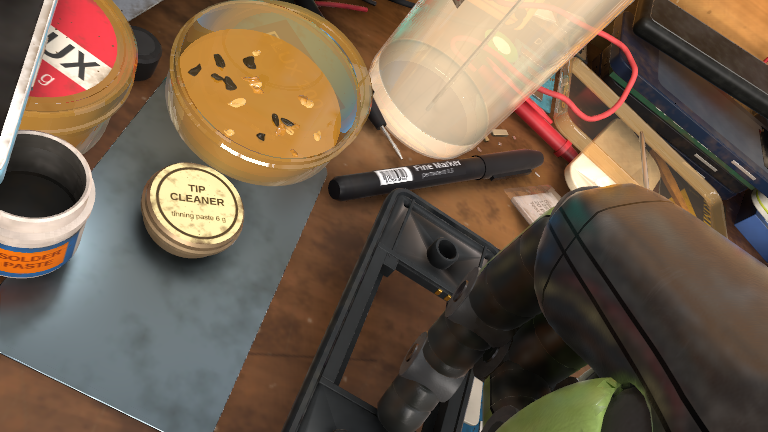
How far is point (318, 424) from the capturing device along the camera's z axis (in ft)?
0.626

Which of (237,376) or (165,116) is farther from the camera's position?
(165,116)

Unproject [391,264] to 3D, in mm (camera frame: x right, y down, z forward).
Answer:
(3, 16, 232)

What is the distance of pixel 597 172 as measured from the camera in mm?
378

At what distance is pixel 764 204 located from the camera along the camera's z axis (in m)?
0.448

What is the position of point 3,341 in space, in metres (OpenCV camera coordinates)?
(-0.104, 0.034, 0.188)

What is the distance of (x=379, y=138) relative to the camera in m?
0.315

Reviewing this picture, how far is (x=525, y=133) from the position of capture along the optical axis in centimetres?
38.3

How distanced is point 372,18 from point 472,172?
4.04 inches

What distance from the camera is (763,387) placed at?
0.077m

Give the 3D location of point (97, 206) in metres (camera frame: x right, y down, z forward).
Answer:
(-0.093, -0.003, 0.223)

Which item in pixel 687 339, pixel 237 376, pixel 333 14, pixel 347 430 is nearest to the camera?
pixel 687 339

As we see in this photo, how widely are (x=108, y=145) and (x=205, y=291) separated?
62 millimetres

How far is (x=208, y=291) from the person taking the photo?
228mm

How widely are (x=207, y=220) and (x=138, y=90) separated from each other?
0.065m

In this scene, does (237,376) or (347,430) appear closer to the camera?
(347,430)

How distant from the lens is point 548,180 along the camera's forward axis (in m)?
0.372

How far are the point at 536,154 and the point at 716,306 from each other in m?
0.270

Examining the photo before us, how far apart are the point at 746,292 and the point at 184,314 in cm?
17.0

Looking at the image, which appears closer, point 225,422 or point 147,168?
point 225,422

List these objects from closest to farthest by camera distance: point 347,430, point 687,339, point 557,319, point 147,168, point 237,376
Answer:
point 687,339 < point 557,319 < point 347,430 < point 237,376 < point 147,168

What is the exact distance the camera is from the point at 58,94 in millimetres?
199

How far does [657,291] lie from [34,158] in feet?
0.575
